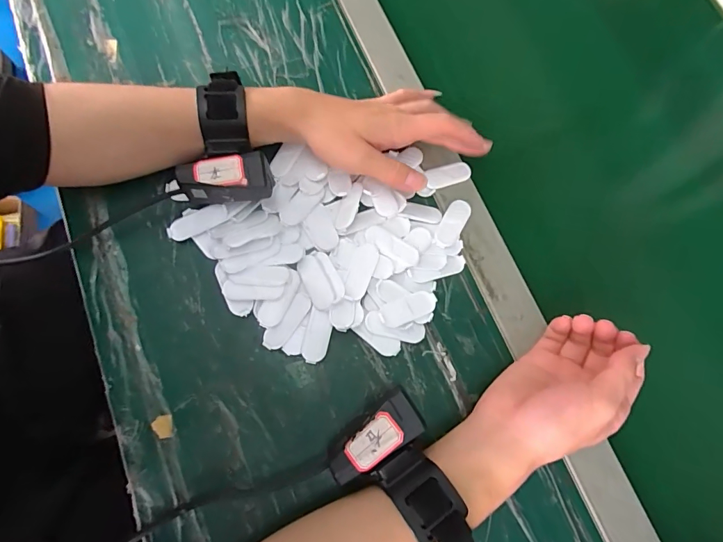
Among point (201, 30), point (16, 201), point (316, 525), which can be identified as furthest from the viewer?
point (16, 201)

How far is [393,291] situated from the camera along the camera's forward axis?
334 mm

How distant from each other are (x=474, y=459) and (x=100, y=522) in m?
0.389

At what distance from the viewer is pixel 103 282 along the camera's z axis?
1.074ft

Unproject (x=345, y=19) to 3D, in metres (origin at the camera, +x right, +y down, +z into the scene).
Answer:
(-0.016, -0.256, 0.421)

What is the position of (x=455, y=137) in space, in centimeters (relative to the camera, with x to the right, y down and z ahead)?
(7.9, -11.2, 34.8)

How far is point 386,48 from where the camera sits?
16.48 inches

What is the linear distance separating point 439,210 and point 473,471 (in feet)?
0.691

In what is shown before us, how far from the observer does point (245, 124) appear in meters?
0.325

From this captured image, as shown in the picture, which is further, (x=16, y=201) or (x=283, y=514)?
(x=16, y=201)

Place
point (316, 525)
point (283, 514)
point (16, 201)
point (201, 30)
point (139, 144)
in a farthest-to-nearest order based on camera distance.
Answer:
point (16, 201)
point (201, 30)
point (139, 144)
point (283, 514)
point (316, 525)

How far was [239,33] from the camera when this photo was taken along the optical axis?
1.334 ft

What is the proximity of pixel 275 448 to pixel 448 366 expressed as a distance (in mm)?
146

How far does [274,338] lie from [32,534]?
12.30 inches

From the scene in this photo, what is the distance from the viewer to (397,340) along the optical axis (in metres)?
0.328

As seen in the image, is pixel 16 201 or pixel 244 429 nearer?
pixel 244 429

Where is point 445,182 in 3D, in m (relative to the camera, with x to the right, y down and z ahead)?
(0.076, -0.080, 0.374)

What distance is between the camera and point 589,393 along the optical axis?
26.1 cm

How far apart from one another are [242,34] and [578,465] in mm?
484

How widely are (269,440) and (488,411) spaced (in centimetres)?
16.0

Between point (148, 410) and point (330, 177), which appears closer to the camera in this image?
point (148, 410)

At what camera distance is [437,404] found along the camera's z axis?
321mm

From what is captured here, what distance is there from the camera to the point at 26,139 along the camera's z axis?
0.281 metres
